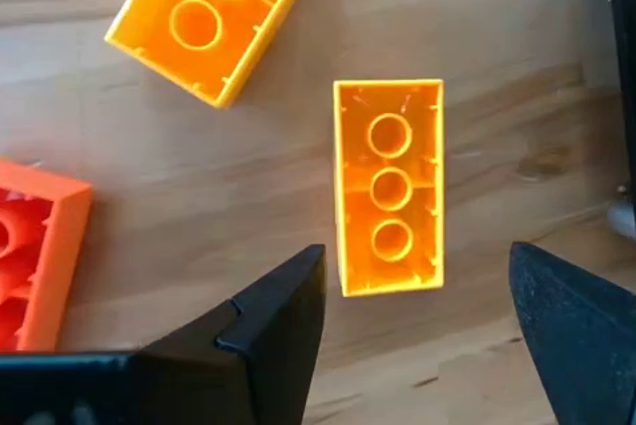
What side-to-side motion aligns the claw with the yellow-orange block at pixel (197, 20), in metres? My estimate is 0.059 m to the left.
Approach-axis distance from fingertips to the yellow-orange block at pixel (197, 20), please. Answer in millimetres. Approximately 27 mm.
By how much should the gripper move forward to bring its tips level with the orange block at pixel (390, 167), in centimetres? Around 2.8 cm to go.
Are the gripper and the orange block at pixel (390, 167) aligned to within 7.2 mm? nope
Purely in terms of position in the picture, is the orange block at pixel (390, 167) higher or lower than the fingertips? The orange block at pixel (390, 167) is higher in the picture.
